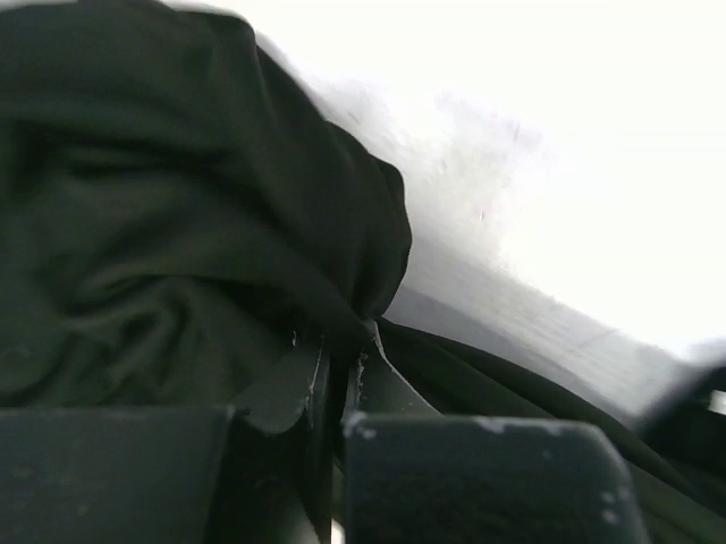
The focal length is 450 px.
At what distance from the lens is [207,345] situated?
16.9 cm

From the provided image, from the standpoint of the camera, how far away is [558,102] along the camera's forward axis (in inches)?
6.74

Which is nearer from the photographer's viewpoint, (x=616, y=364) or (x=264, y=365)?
(x=264, y=365)

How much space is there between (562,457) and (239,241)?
0.146m

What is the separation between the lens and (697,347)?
21.2 cm

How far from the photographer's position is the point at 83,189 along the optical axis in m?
0.172

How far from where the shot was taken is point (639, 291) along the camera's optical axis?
7.92 inches

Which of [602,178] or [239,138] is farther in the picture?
[602,178]

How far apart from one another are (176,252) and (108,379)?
6.7 cm

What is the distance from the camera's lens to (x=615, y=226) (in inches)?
7.46

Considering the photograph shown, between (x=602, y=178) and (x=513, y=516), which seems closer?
(x=513, y=516)

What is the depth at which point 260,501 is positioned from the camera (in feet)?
0.154

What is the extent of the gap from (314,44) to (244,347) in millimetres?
114

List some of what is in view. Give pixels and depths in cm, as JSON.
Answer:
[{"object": "black t-shirt cloth", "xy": [170, 227], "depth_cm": 17.2}]

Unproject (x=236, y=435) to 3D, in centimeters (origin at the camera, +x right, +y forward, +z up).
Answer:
(-1.0, 3.8, -1.3)

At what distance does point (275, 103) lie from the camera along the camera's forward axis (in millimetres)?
163

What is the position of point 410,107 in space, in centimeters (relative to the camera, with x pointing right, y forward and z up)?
(1.9, 17.1, 6.5)

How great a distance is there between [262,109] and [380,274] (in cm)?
7.3
